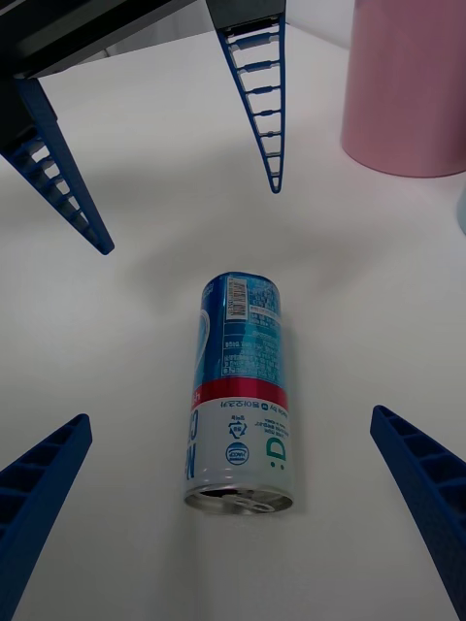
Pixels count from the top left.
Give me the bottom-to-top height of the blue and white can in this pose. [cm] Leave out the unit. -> 5.1
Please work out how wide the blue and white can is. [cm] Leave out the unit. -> 4.8
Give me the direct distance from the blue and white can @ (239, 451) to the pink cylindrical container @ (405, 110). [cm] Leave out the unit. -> 32.7
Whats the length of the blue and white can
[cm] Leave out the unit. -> 13.4
